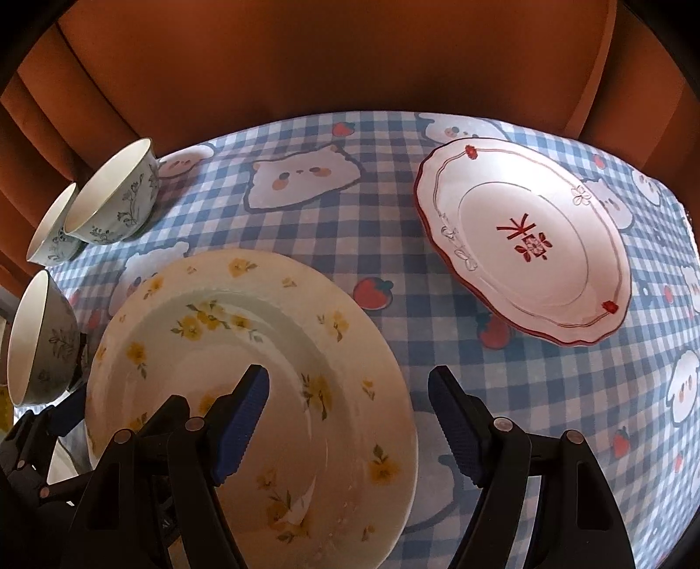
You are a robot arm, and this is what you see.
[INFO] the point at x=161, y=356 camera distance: 138 millimeters.
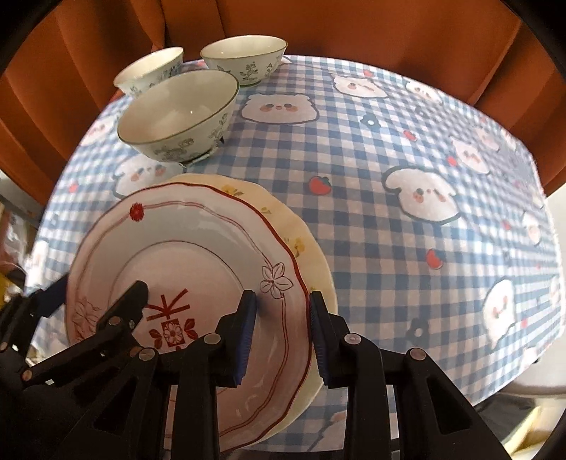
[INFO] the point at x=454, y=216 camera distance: 205 millimeters.
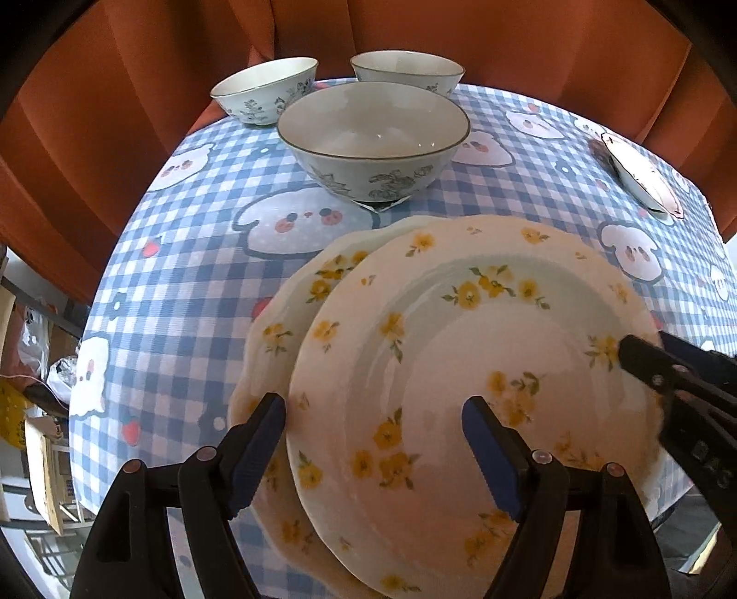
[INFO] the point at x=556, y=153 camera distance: 252 millimeters.
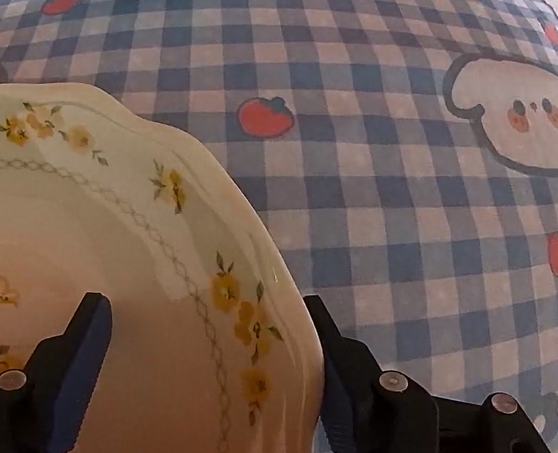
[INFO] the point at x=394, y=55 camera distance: 184 millimeters.
